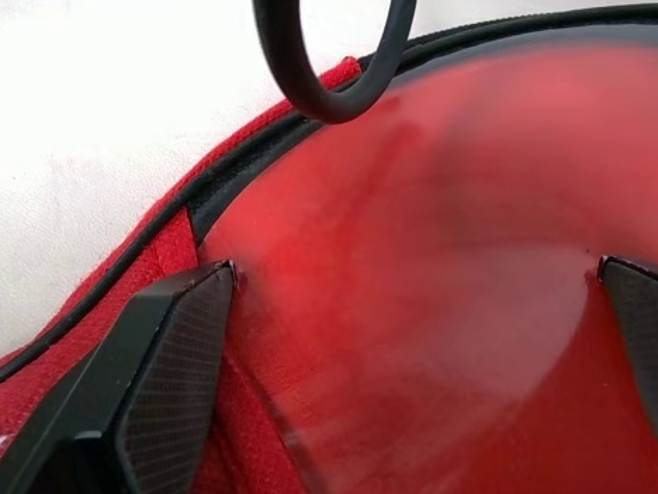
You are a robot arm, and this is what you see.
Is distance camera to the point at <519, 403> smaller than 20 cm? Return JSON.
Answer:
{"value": true}
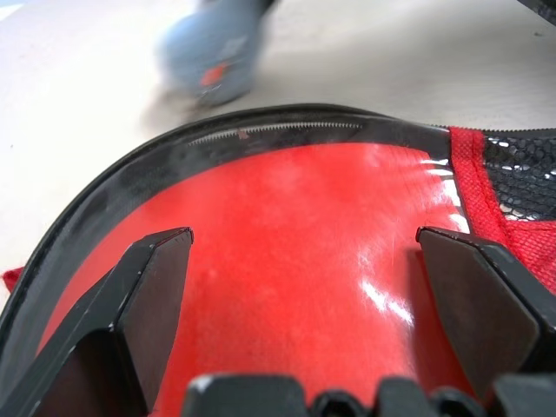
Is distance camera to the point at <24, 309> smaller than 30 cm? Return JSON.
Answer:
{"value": true}
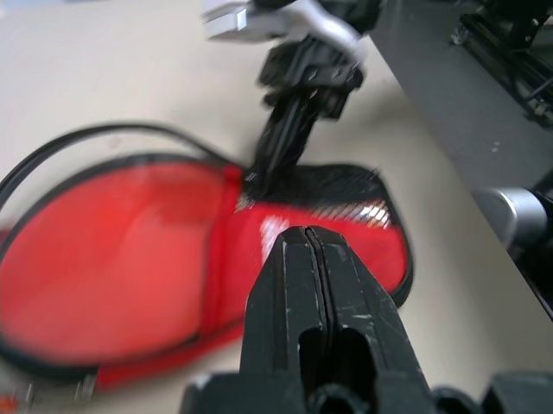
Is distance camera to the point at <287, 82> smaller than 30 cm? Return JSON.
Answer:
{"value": true}
